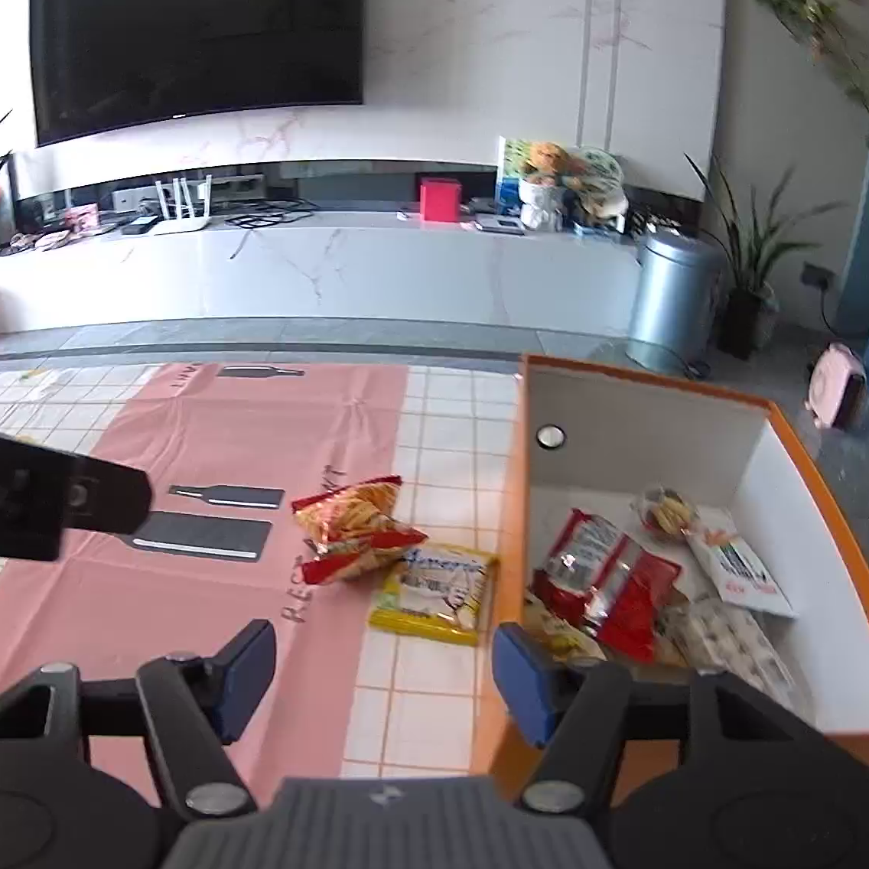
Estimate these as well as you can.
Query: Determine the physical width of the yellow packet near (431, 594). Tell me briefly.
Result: About 6.5 centimeters.
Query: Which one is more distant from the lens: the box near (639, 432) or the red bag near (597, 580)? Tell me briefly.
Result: The farther one is the box.
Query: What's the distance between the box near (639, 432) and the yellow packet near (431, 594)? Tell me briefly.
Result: About 21.5 centimeters.
